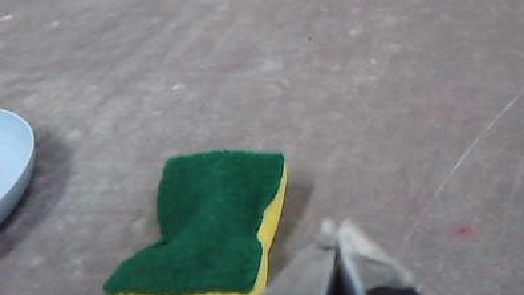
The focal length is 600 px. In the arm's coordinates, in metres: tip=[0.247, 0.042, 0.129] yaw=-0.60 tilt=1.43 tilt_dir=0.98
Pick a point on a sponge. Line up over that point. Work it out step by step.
Sponge: pixel (193, 279)
Spot straight below the gripper: below the image
Offset right in the image ≈ -0.068 m
Offset up in the image ≈ 0.083 m
Image right, in the arm's axes = (cos(yaw), sin(yaw)) = (cos(-0.60), sin(-0.60)) = (0.825, -0.565)
Image up, in the arm's axes = (-sin(yaw), cos(yaw)) = (0.565, 0.825)
Move = offset right * image right + offset up * image up = -0.068 * (0.825, -0.565) + 0.083 * (0.565, 0.825) = (-0.009, 0.107) m
Goal = tip + move = (0.247, 0.042) + (-0.009, 0.107) = (0.238, 0.149) m
Length of the move = sqrt((-0.009)^2 + 0.107^2) = 0.107 m
Lined up to begin with (within 0.02 m)? 0.107 >= 0.02, so no
